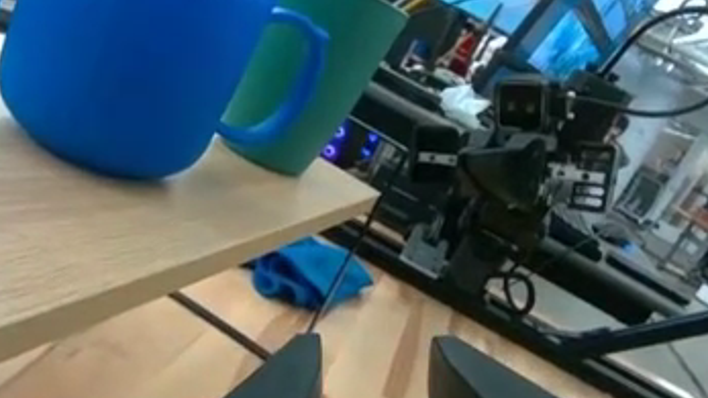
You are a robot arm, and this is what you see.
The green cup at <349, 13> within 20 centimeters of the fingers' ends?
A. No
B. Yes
A
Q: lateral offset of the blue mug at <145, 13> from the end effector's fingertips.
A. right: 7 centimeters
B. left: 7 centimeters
B
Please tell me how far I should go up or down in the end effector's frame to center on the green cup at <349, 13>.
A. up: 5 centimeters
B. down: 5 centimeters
A
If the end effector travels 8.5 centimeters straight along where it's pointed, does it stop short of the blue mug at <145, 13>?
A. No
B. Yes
B
